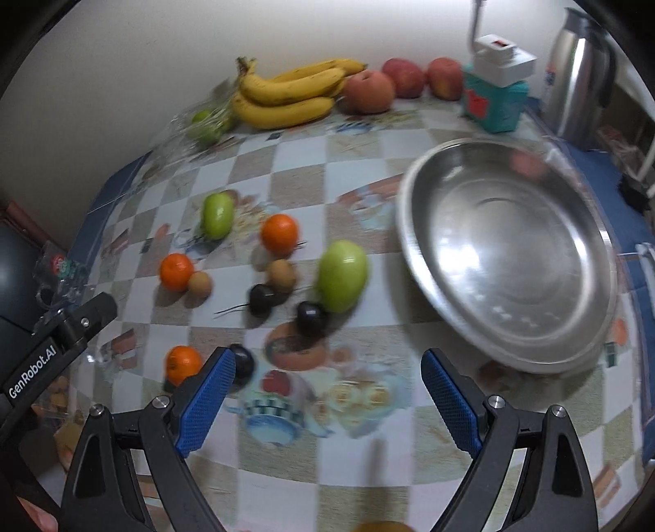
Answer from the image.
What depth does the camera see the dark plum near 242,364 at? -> Approx. 17.3 centimetres
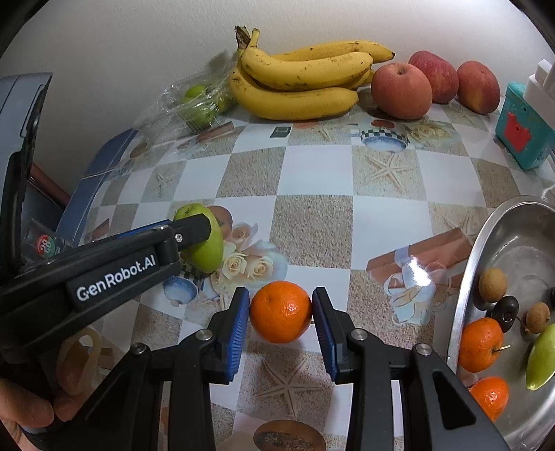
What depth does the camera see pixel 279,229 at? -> Approx. 18.3 centimetres
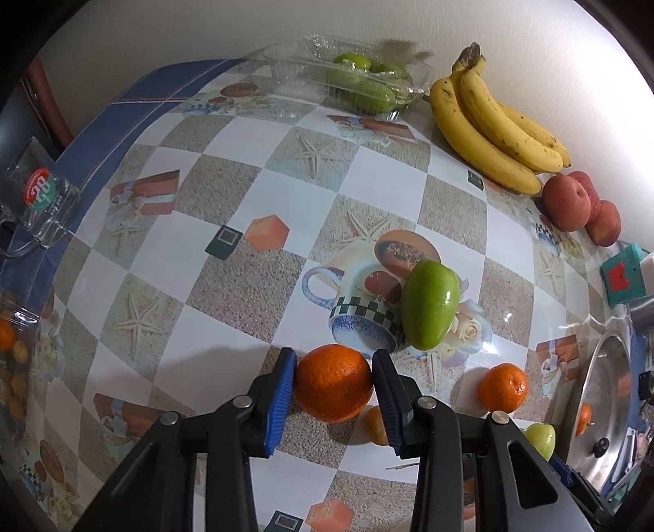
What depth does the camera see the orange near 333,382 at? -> Approx. 10.5 centimetres
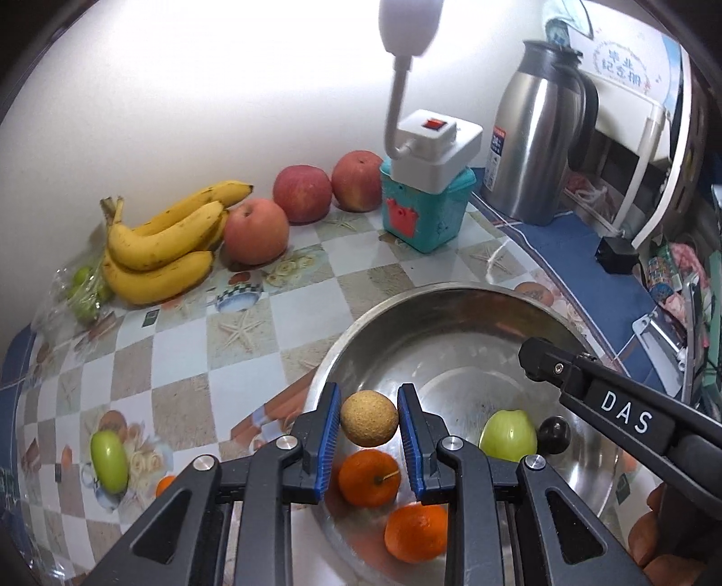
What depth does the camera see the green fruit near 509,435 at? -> Approx. 14.0 centimetres
